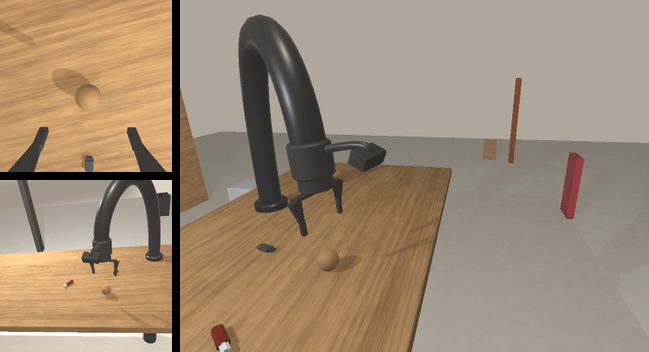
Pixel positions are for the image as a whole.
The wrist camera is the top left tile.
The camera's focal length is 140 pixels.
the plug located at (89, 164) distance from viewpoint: 0.308 m
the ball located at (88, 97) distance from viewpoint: 0.211 m
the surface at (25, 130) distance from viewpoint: 0.287 m
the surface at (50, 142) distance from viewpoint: 0.298 m
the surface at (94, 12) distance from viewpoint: 0.204 m
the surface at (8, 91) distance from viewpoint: 0.256 m
